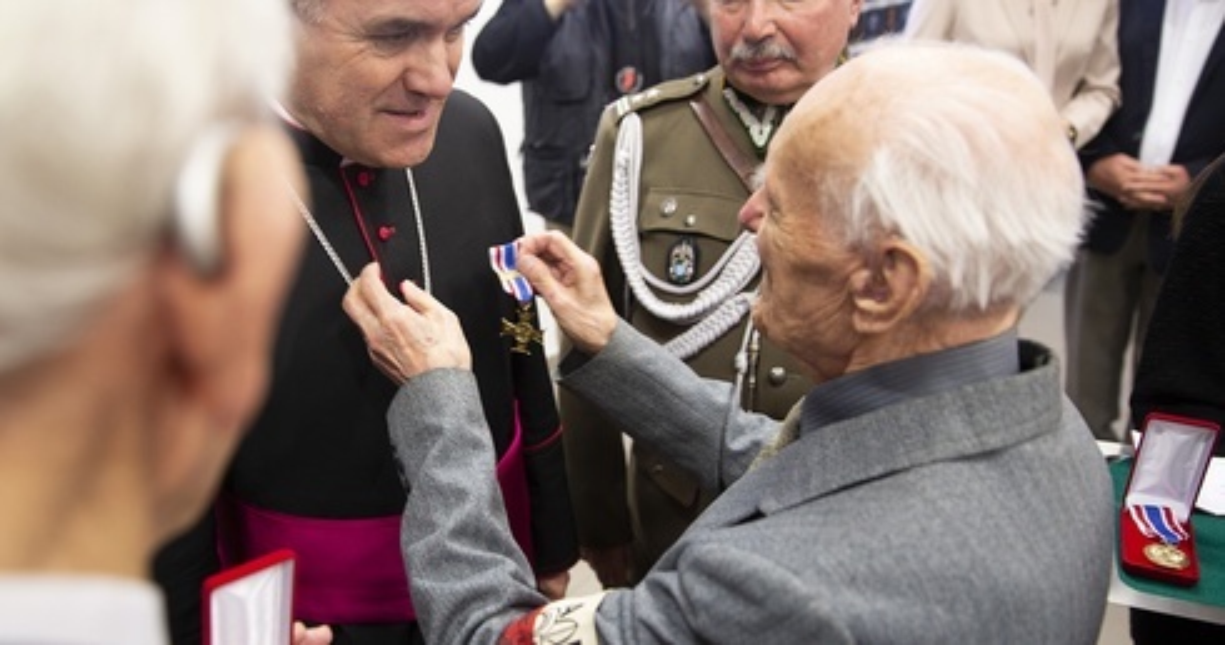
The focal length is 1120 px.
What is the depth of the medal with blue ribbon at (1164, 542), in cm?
147.4
